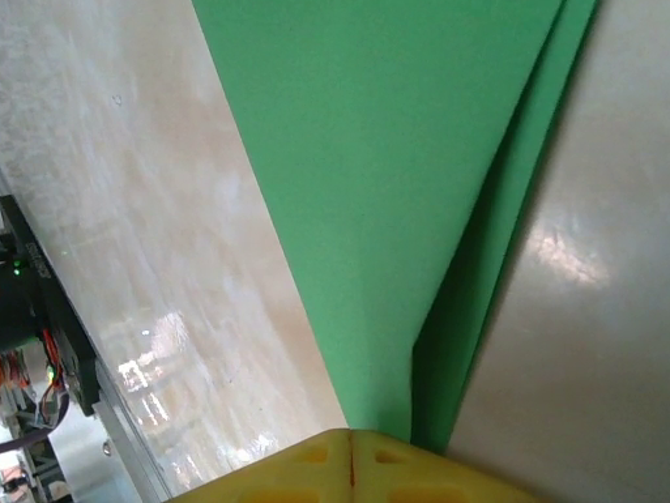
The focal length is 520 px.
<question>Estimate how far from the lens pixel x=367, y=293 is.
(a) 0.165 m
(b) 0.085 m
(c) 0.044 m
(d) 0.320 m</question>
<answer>(b) 0.085 m</answer>
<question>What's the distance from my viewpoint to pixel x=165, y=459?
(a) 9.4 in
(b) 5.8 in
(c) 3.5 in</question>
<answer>(a) 9.4 in</answer>
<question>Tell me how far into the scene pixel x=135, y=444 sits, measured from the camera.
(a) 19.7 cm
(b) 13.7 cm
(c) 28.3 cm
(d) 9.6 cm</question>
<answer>(c) 28.3 cm</answer>
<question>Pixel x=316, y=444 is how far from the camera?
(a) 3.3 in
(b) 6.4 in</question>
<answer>(a) 3.3 in</answer>
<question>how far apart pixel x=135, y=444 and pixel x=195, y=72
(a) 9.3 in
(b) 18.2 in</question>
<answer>(a) 9.3 in</answer>
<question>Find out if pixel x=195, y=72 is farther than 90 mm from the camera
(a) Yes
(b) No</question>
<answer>(a) Yes</answer>
